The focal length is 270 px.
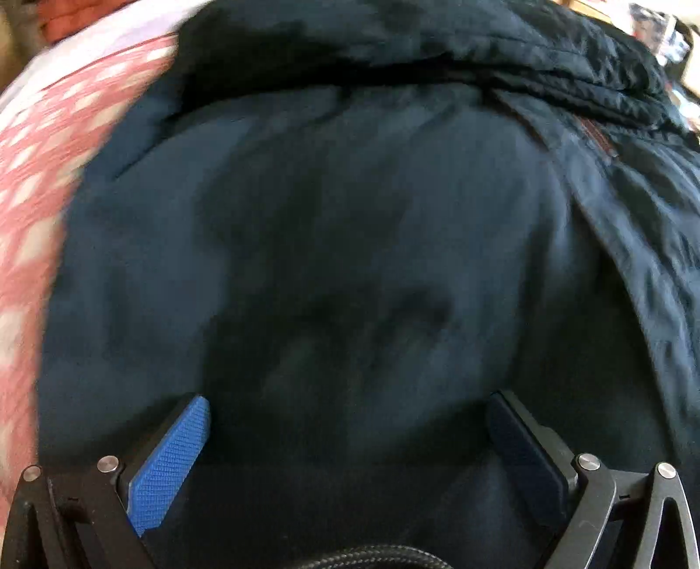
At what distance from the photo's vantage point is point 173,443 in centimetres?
6.6

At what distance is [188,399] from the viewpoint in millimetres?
89

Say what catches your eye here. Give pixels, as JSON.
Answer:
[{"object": "pink-and-white patterned bedsheet", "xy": [31, 174]}, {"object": "dark navy jacket", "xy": [350, 228]}]

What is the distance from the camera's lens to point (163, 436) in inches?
2.47
